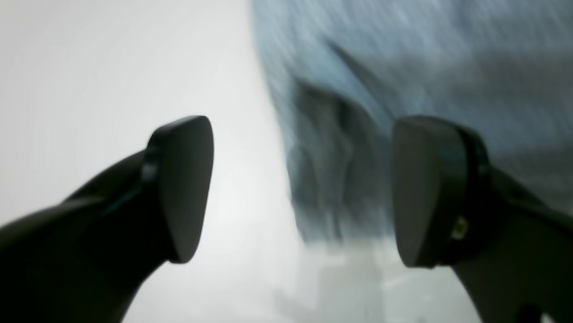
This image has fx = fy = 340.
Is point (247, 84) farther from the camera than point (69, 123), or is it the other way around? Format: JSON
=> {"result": "point (69, 123)"}
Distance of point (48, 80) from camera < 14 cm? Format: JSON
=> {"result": false}
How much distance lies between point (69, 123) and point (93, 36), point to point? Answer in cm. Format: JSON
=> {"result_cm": 6.6}
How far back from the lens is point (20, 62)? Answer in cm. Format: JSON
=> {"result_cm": 26.7}
